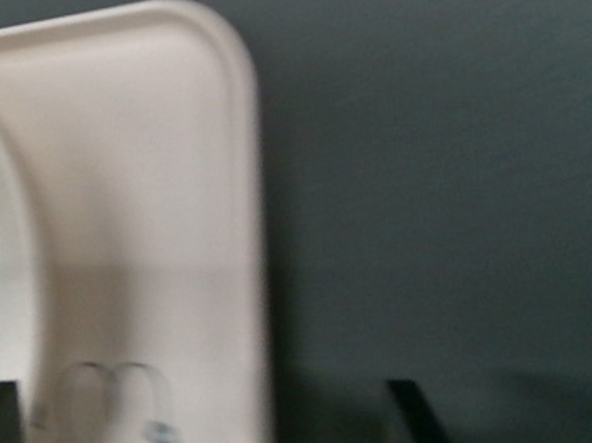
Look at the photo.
**what depth is pixel (189, 253) at
In centimeters, please. Tell me briefly.**
Around 20.5cm.

**How far is the tray located at (178, 159) away from pixel (398, 42)? In centimeters, please. Tell me briefly.**
~7.7cm

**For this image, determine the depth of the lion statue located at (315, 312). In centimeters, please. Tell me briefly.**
I can't see the lion statue here.

